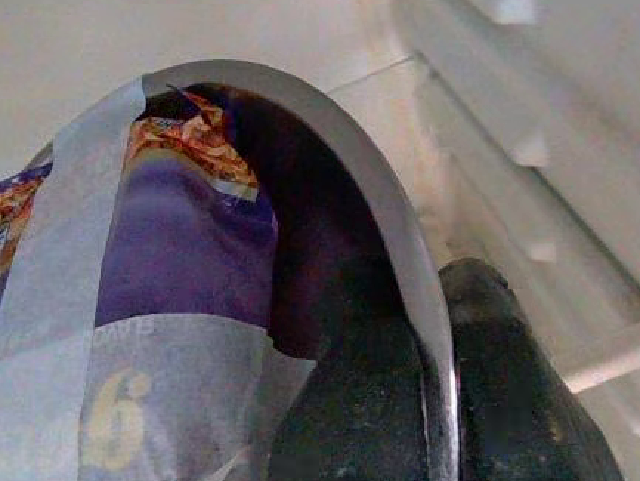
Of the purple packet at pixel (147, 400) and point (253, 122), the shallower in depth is the purple packet at pixel (147, 400).
